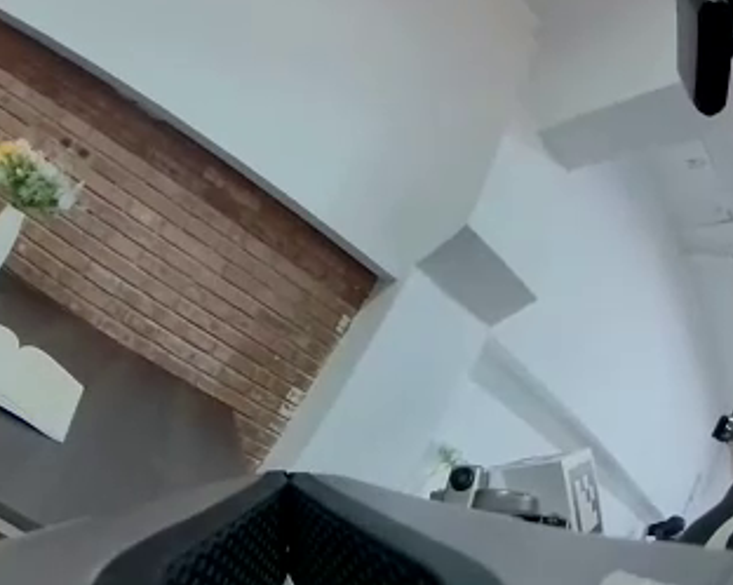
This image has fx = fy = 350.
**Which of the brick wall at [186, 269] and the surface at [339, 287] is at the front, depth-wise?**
the brick wall at [186, 269]

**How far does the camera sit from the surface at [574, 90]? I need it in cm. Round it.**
approximately 113 cm

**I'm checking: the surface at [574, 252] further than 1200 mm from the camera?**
yes

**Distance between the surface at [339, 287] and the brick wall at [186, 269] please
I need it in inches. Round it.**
approximately 21 in

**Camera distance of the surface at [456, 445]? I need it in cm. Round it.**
approximately 151 cm

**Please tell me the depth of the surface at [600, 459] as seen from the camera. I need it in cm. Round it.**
approximately 199 cm

